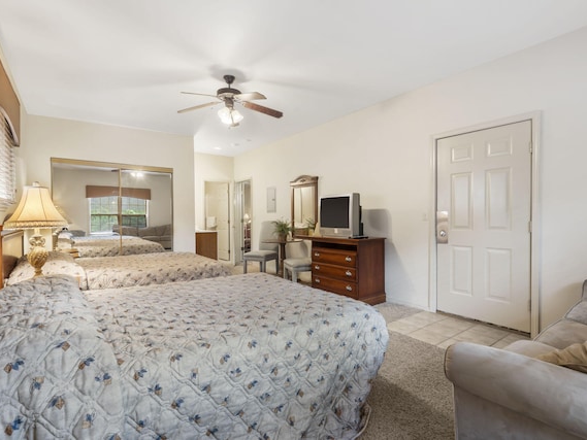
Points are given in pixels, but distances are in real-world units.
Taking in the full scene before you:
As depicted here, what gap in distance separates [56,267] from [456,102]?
4120mm

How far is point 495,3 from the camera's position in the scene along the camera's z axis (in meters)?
2.14

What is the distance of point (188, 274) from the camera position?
297cm

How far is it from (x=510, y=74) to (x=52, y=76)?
458 cm

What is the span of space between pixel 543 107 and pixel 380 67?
1.50 metres

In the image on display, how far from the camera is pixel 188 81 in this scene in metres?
3.25

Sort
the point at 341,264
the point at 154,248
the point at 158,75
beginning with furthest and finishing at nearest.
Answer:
1. the point at 154,248
2. the point at 341,264
3. the point at 158,75

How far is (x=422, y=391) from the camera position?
1959mm

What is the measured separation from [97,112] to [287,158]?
3.03m

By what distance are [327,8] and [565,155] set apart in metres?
2.33

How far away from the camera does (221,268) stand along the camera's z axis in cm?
312

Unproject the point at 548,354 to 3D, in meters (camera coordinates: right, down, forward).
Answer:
(0.96, 0.51, 1.14)

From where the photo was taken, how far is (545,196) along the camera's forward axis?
267cm

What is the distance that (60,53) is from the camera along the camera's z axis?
2666 mm

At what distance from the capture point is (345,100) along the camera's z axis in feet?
12.7

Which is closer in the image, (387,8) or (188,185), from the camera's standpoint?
(387,8)

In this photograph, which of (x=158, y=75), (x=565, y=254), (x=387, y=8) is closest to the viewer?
(x=387, y=8)

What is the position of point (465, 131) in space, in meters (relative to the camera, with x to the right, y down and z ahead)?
(1.83, -0.94, 3.19)

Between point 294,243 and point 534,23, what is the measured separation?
4.28 m

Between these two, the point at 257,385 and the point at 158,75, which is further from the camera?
the point at 158,75

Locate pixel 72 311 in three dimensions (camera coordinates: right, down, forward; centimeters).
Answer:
(-87, 36, 117)

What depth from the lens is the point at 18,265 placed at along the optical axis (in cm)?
268

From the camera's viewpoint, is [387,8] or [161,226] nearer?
[387,8]
